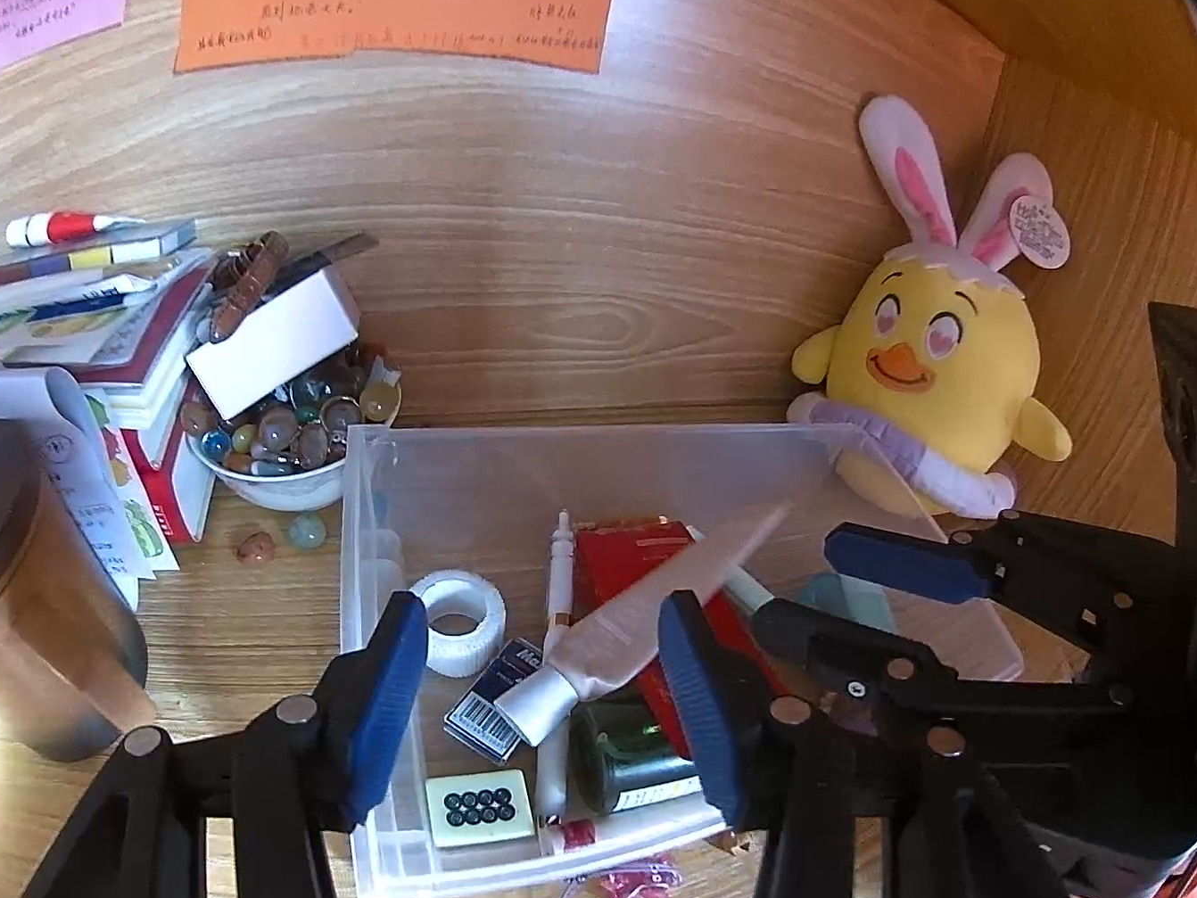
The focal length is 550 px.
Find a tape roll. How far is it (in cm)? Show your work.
Position in the image: (448, 591)
Opposite edges: (452, 569), (474, 673)
Size in the image = √((474 − 452)² + (673 − 569)²) = 106 px
Physical size ≈ 4.2 cm
Distance from the camera = focal length × physical size / size in the image = 550 × 4.2 / 106 = 21.8 cm
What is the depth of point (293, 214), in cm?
23.5
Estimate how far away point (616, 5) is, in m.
0.197
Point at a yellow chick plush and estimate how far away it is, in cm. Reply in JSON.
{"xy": [928, 362], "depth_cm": 25.9}
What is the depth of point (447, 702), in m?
0.202
